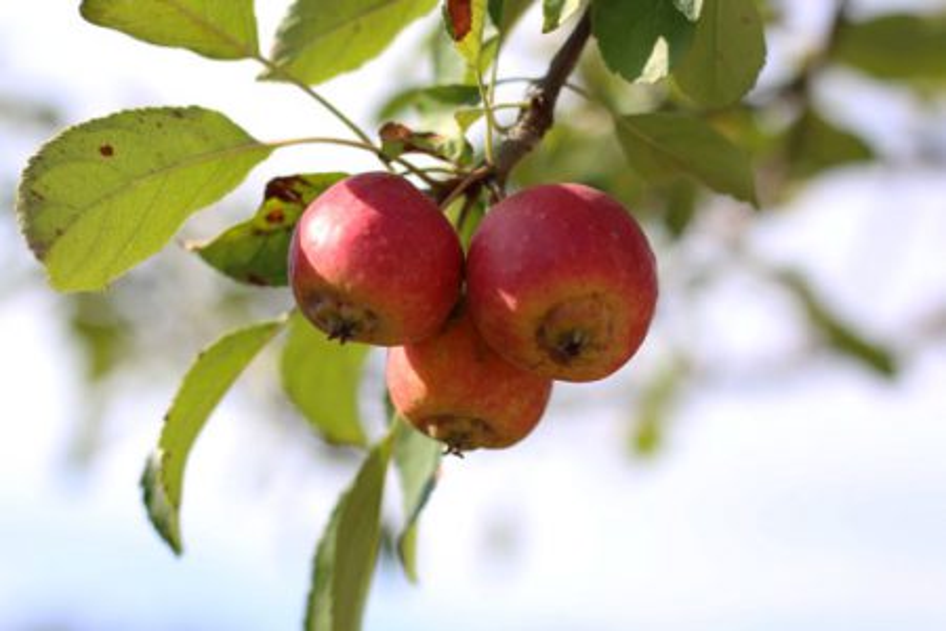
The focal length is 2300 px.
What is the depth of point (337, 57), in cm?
61.6
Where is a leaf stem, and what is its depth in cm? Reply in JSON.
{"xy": [362, 148], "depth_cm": 57.9}
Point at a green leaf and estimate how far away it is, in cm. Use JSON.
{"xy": [127, 188], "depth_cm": 56.1}
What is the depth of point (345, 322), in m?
0.53
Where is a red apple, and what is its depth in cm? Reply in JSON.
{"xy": [562, 282], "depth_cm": 52.2}
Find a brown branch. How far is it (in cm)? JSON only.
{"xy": [541, 104], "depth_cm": 58.1}
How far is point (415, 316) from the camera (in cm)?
52.9
